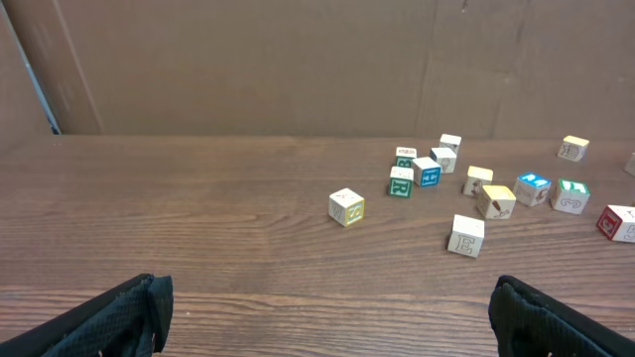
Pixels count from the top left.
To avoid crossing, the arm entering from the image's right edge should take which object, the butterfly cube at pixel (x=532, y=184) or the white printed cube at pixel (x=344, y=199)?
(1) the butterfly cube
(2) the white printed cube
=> 1
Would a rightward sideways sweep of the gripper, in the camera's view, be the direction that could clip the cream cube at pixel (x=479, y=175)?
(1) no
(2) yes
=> 2
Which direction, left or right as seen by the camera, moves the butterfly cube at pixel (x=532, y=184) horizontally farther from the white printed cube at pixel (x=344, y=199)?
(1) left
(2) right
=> 2
